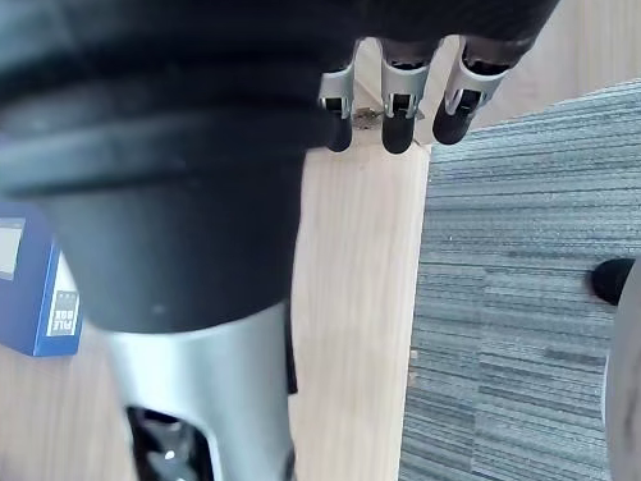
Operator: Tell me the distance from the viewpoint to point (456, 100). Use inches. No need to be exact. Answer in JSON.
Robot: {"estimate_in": 6}
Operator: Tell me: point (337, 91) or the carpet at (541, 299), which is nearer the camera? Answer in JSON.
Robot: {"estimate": "point (337, 91)"}
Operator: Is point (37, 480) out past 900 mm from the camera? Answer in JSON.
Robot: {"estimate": false}
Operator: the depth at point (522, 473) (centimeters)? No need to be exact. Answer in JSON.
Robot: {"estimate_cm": 53}
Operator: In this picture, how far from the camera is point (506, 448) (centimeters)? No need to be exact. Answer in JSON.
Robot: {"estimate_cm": 55}
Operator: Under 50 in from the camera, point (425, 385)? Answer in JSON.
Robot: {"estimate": true}
